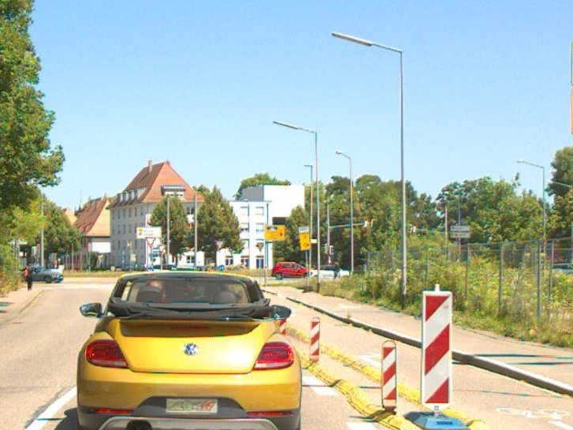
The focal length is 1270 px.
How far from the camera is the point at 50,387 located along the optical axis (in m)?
16.2

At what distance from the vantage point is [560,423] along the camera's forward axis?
13.2 meters

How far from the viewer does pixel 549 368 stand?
19.8 meters

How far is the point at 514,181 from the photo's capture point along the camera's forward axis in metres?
60.6

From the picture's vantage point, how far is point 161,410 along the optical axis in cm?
897

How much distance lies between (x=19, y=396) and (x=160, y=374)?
6.34 m

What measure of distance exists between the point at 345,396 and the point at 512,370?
194 inches

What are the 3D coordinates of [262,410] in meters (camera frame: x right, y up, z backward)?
(-0.18, -1.33, -9.07)

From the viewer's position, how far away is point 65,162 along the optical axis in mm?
40710

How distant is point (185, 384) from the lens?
9108 mm

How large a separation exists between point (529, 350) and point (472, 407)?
32.3 ft

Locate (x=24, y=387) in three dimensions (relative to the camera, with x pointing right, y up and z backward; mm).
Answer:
(-3387, -2128, -16226)

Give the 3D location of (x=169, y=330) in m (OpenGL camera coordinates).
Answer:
(-0.87, -0.81, -9.32)

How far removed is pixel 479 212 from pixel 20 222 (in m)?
22.1

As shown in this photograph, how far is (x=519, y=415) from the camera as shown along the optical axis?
13912 millimetres

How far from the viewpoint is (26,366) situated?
20.3 metres

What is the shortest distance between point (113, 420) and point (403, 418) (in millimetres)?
4372
